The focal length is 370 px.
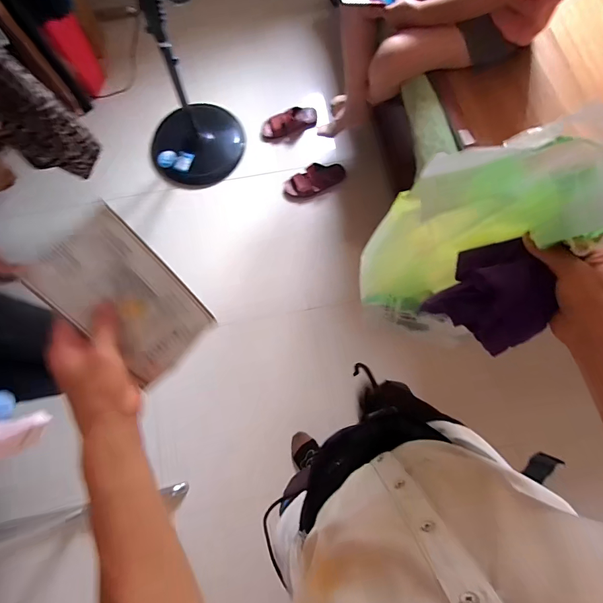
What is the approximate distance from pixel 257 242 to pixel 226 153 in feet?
1.270

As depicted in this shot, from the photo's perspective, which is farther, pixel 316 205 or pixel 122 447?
pixel 316 205

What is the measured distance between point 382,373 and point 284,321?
0.422 metres

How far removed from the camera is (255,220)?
4.869 feet

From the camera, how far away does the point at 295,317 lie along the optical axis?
4.851 feet

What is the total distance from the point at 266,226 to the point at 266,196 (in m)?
0.125

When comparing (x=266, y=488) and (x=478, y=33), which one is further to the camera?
(x=266, y=488)

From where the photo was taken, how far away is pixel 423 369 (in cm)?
132.5

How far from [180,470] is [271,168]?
1.187m

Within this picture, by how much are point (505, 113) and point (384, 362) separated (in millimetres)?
868

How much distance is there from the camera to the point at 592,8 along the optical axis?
1.144 m

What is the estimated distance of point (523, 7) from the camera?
0.907m

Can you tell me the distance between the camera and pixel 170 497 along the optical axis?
119.9 cm

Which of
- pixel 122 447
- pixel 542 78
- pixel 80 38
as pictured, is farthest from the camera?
pixel 80 38

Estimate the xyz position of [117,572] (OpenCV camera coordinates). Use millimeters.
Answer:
(-150, 221, 307)

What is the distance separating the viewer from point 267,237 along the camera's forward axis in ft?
4.852

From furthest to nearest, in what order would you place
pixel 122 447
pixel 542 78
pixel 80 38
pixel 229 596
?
pixel 80 38 > pixel 229 596 > pixel 542 78 > pixel 122 447

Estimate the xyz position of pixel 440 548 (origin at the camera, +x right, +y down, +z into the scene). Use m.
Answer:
(0.105, 0.186, 0.286)

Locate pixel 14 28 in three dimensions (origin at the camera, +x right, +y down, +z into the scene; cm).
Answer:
(-69.5, -66.1, 87.6)

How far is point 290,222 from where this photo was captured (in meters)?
1.467

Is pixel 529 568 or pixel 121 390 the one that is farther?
pixel 121 390

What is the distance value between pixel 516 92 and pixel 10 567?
83.15 inches

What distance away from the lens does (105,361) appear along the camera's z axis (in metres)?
0.334
